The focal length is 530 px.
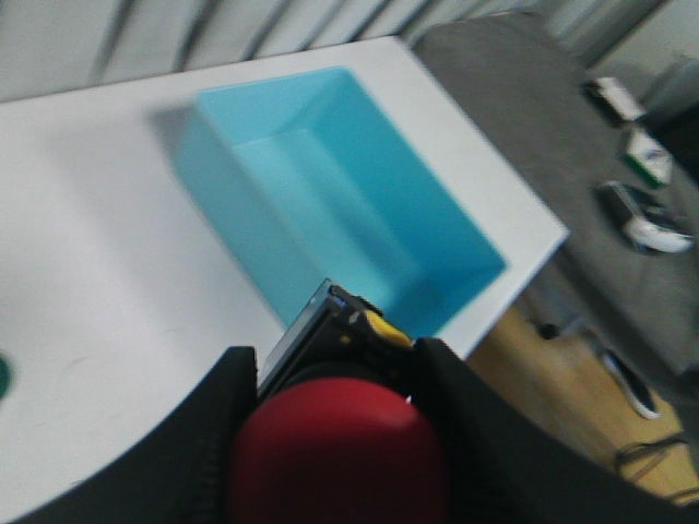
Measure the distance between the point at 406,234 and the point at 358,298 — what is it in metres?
0.564

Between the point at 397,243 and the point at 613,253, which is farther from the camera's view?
the point at 613,253

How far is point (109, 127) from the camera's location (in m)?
0.549

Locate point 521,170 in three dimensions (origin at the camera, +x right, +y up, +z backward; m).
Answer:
(0.320, 0.125, -1.003)

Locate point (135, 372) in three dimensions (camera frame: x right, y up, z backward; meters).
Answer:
(-0.172, -0.109, -0.434)

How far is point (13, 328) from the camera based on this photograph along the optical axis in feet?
1.329

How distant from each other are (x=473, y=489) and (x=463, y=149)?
879 millimetres

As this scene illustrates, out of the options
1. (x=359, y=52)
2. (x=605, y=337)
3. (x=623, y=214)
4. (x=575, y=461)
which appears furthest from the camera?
(x=623, y=214)

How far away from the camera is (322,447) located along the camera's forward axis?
0.267 feet

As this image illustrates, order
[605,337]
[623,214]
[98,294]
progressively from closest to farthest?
1. [98,294]
2. [605,337]
3. [623,214]

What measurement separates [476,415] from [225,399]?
0.039 meters

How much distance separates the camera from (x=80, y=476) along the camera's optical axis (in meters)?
0.377

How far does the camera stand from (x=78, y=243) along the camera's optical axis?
0.468 meters

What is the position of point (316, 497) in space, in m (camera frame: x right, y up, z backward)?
(-0.005, -0.038, -0.078)

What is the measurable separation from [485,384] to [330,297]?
0.038 m

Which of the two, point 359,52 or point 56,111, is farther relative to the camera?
point 359,52

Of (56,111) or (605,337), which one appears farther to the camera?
(605,337)

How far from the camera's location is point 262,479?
0.259 ft

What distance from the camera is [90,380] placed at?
414mm

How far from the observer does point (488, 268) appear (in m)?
0.627

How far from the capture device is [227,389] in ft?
0.292

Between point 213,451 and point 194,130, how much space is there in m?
0.470

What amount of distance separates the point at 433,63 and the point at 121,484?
104.8 centimetres
